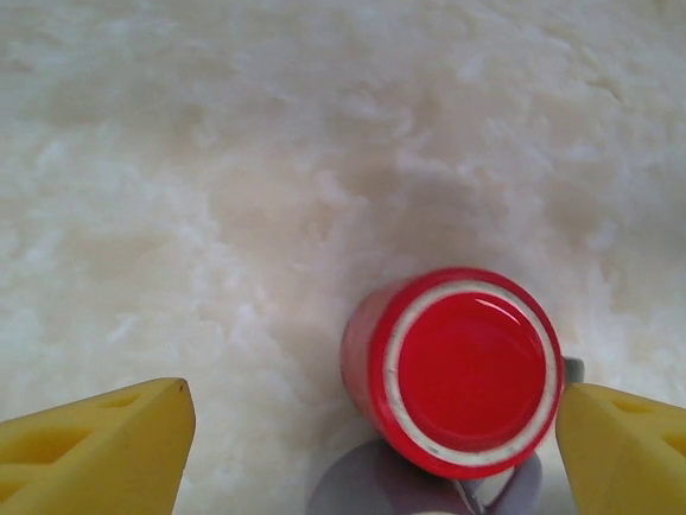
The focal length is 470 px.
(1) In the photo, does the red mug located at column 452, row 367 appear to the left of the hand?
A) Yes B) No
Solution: B
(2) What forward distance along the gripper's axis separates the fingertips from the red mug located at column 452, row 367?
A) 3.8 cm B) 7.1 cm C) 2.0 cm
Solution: B
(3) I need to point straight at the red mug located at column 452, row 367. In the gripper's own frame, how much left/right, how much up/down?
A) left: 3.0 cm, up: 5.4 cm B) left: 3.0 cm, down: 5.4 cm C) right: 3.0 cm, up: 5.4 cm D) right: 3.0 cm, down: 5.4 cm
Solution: D
